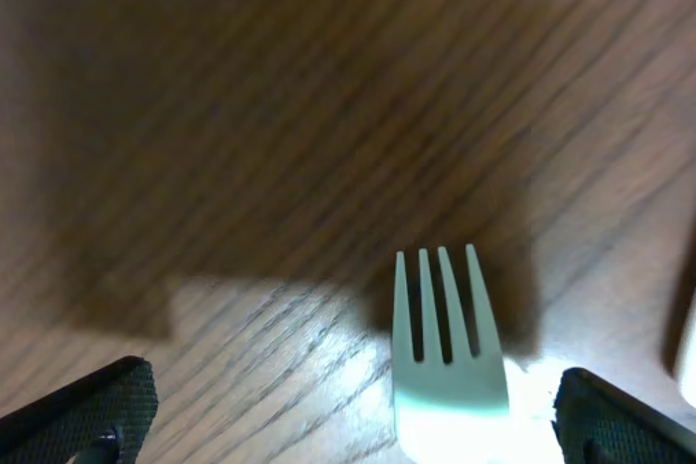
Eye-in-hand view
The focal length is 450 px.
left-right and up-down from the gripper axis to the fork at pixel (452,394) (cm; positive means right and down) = (2, 0)
